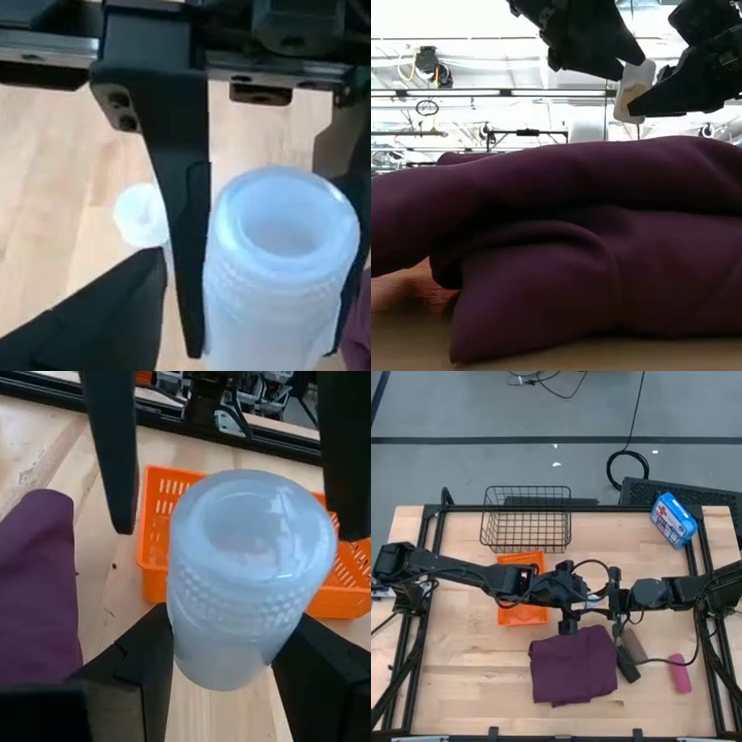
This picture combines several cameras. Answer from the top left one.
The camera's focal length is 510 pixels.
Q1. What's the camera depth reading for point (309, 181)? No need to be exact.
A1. 4 inches

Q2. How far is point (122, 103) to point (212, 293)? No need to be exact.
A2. 2 inches

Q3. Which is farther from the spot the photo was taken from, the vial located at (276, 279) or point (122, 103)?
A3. point (122, 103)

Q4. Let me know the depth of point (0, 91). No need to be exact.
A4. 17 inches

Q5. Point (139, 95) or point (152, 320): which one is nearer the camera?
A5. point (152, 320)

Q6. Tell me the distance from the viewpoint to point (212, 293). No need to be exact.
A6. 5 inches

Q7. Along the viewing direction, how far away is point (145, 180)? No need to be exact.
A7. 14 inches

